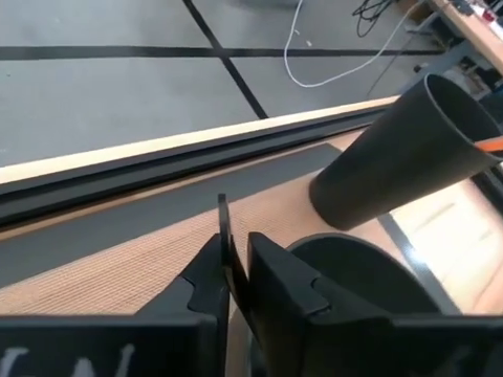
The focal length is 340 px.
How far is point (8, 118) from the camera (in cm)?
112.5
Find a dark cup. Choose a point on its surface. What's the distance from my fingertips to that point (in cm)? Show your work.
Where the fingertips would meet: at (240, 250), depth ≈ 11.0 cm
Dark cup: at (414, 153), depth ≈ 22.9 cm
Ahead = object depth − fingertip depth = 22.9 − 11.0 = 11.9 cm
Right of the fingertips ≈ 12.9 cm
Down from the fingertips ≈ -4.5 cm
Straight-line distance = √(ahead² + right² + down²) = √(11.9² + 12.9² + (-4.5)²) = 18.1 cm
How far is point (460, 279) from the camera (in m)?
0.35
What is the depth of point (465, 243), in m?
0.40
